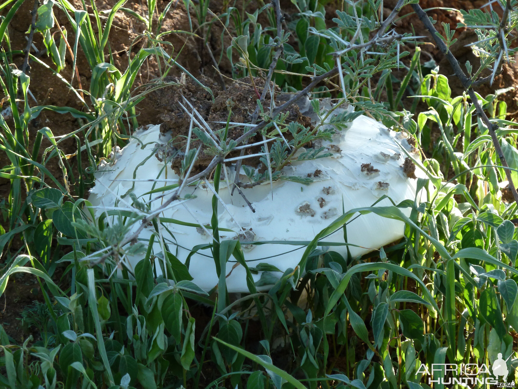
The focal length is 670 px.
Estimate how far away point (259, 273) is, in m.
0.451
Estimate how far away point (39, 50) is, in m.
0.610
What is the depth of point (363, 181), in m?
0.489
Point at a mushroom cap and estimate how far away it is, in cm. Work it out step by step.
Location: (275, 206)
Opposite edges: (97, 214), (415, 188)
Size in the image = √((415 − 97)² + (214 − 188)²) = 319 px
Physical size ≈ 23.0 cm
Depth = focal length × physical size ÷ size in the image = 670 × 23.0 ÷ 319 = 48.3 cm
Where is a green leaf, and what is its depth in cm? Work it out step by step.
Location: (173, 315)
Opposite edges: (171, 293), (176, 343)
Size in the image = √((176 − 171)² + (343 − 293)²) = 50 px
Physical size ≈ 3.0 cm
Depth = focal length × physical size ÷ size in the image = 670 × 3.0 ÷ 50 = 40.2 cm
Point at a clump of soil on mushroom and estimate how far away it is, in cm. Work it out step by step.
Location: (214, 113)
Opposite edges: (160, 113), (309, 118)
Size in the image = √((309 − 160)² + (118 − 113)²) = 149 px
Physical size ≈ 11.3 cm
Depth = focal length × physical size ÷ size in the image = 670 × 11.3 ÷ 149 = 50.8 cm
